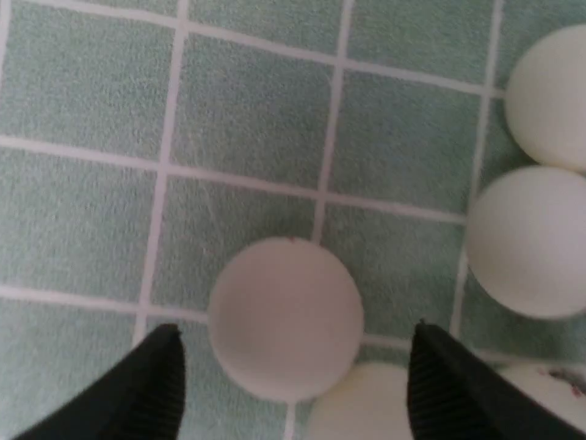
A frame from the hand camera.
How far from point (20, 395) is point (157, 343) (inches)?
2.7 in
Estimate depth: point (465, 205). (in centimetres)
17.0 cm
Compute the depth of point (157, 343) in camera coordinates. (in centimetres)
10.3 cm
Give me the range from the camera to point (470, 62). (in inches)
6.7 in
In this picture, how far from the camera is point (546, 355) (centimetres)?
17.4 cm
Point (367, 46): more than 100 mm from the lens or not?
yes
